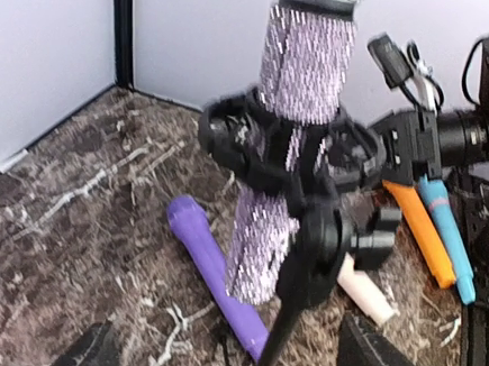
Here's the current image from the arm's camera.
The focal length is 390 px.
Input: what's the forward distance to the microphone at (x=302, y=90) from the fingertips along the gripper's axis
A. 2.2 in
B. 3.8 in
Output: B
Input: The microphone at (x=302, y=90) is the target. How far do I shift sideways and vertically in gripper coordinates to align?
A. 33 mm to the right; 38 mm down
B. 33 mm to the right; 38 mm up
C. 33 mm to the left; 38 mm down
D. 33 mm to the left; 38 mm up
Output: B
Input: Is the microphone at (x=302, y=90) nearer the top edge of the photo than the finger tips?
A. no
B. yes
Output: B
